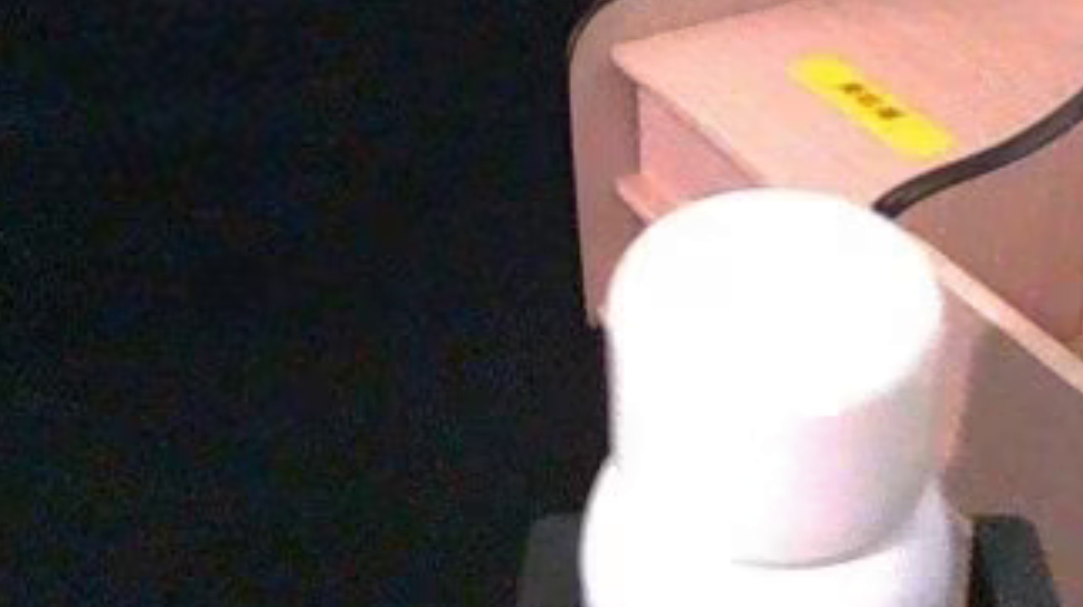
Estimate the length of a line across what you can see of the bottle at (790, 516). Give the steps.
Real size ~ 3.8 cm
Opposite edges: (585, 530), (943, 507)
Size in the image = sqrt((943 - 585)**2 + (530 - 507)**2) = 359 px
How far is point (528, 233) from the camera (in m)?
0.41
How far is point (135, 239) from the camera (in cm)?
39.8
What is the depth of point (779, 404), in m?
0.12
